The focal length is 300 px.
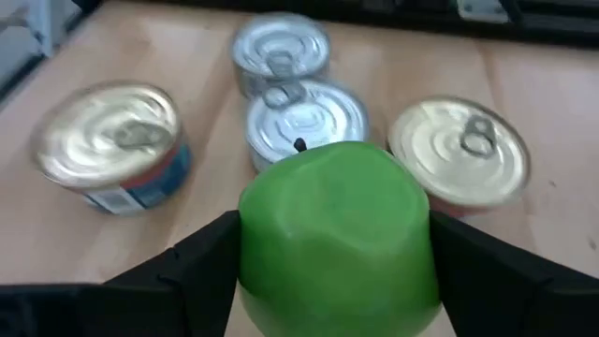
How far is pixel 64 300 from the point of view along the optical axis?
0.116 ft

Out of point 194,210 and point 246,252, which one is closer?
point 246,252

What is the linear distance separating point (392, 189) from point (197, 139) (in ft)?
0.605

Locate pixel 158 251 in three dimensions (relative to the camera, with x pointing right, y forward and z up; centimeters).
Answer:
(-8.9, 18.9, -5.2)

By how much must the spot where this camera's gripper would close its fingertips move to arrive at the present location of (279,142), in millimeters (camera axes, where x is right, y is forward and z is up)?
(-24, 87, 35)

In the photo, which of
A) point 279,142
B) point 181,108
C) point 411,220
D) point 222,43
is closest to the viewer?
point 411,220

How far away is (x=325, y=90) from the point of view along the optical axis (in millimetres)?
222

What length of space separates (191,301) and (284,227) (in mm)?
31

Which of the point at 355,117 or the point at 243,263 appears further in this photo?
the point at 355,117

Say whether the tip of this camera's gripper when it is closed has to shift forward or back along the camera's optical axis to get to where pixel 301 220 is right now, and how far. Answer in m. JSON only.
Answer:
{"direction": "back", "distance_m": 0.023}

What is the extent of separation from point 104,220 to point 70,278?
3.8 centimetres

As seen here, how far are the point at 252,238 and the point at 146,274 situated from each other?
1.44 inches

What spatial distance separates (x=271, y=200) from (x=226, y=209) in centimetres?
12.2

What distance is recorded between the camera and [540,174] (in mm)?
227

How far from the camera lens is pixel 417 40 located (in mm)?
320

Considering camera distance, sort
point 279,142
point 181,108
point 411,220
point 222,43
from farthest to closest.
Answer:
point 222,43
point 181,108
point 279,142
point 411,220

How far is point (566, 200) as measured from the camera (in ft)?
0.704

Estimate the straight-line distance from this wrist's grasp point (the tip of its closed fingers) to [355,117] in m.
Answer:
0.115

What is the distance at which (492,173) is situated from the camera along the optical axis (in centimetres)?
17.8

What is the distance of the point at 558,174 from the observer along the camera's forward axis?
22.7 centimetres

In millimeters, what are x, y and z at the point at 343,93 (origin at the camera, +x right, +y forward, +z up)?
(31, 221, 55)

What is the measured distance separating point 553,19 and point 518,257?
0.376 metres

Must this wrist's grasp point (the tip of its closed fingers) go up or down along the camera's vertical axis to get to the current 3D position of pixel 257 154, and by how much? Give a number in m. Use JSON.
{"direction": "up", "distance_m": 0.028}

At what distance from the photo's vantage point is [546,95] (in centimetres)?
27.6

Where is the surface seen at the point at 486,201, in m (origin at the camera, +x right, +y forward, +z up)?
(0.104, 0.168, -0.018)

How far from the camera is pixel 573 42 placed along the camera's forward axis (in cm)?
31.4

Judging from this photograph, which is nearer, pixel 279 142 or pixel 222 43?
pixel 279 142
